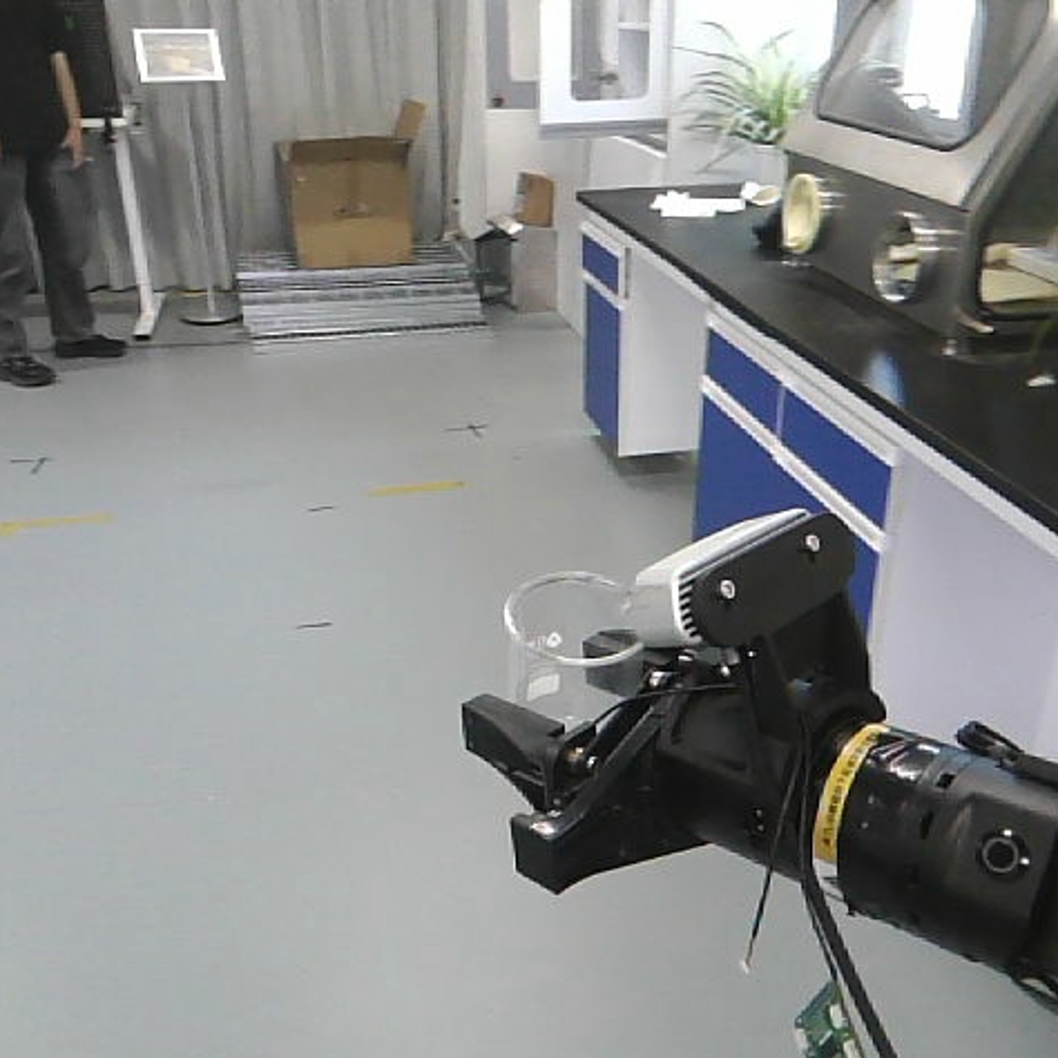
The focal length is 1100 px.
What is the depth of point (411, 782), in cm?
200.6
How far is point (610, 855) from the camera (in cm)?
36.1
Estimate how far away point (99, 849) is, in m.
1.891
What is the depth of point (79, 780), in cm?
207.2
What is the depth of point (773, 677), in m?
0.332
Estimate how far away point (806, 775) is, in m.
0.336
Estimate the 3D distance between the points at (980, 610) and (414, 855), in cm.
104.2
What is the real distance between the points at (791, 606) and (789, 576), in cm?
0.9
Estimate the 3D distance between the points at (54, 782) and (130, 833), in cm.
25.3
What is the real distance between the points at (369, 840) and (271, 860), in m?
0.168
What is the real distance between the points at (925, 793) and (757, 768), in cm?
4.9
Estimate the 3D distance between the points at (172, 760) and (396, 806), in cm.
46.1
